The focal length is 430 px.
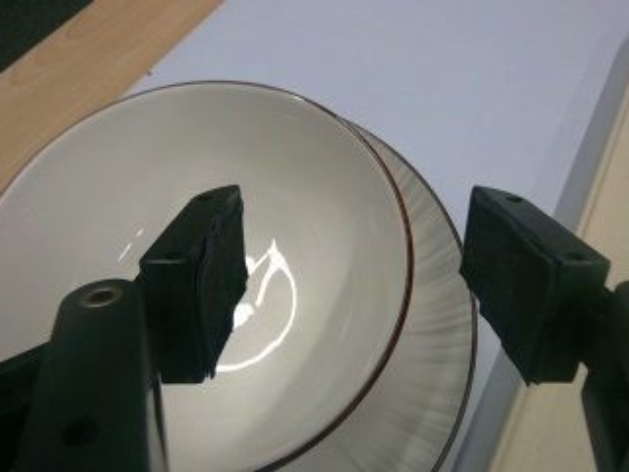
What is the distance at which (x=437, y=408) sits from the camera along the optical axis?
0.460 feet

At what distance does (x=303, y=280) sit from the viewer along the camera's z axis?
181 millimetres

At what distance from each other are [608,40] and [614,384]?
0.263m

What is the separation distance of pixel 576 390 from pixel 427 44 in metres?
0.198

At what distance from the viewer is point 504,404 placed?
6.28 inches

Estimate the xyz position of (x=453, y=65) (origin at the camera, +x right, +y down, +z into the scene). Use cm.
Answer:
(8.0, -9.8, 24.2)

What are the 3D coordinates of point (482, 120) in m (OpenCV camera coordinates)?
(0.090, -0.061, 0.224)

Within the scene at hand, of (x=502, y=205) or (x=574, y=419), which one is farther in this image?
(x=574, y=419)

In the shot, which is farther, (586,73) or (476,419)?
(586,73)

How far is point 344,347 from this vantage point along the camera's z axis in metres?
0.161

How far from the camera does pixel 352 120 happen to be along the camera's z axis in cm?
22.5

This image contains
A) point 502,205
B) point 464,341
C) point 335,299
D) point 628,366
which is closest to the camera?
point 628,366

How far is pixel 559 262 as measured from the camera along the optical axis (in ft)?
0.245

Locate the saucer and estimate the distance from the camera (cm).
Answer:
[437, 325], 15.5 cm

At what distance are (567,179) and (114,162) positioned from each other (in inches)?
7.94

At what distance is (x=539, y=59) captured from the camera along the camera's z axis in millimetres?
243

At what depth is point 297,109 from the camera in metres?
0.139

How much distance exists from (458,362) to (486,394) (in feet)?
0.104

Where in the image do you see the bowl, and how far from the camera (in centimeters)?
(99, 185), 14.9 centimeters
